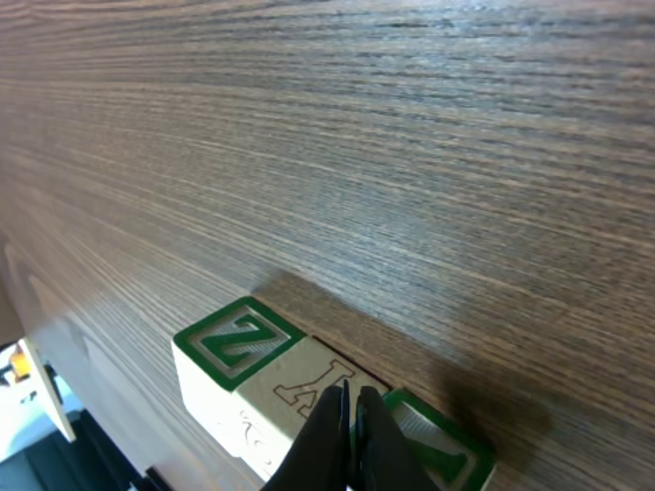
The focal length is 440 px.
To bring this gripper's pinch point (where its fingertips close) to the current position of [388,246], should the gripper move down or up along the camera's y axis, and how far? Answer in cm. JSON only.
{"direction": "up", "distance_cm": 3.5}

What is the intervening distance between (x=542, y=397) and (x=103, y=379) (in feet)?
1.298

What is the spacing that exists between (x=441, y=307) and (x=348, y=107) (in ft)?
0.155

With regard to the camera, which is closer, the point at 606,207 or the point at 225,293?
the point at 606,207

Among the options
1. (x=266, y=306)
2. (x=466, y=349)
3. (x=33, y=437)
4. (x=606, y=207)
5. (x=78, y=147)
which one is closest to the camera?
(x=606, y=207)

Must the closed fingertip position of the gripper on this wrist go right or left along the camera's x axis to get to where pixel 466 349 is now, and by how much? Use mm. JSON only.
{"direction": "right", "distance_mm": 25}

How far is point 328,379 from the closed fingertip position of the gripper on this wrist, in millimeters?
24

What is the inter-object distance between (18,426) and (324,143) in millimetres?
2568

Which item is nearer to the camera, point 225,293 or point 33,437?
point 225,293

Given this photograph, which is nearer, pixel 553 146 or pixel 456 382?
pixel 553 146

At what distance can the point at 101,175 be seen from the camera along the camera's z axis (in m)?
0.207

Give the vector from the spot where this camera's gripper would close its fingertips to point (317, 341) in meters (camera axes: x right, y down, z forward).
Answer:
(-0.008, -0.006, 0.036)

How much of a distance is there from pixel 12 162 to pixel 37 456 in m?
2.191

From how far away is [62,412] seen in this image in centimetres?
170.0

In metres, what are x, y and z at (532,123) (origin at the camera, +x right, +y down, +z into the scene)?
(0.032, -0.019, 0.068)

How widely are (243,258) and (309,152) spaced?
0.173 ft

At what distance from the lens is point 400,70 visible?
8.1cm

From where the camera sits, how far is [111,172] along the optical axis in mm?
198

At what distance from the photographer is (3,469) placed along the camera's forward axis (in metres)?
1.991

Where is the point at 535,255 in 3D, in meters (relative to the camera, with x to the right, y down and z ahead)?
(0.037, 0.002, 0.076)

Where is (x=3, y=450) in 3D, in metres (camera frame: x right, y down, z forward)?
(-1.466, 0.932, 2.077)

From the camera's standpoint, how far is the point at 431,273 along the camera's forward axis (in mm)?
93

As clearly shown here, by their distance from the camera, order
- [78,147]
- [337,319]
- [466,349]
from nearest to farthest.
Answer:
[466,349]
[337,319]
[78,147]

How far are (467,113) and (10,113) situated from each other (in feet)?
0.978

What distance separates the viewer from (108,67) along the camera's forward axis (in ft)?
0.530

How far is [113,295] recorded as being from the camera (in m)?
0.268

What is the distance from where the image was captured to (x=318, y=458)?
63mm
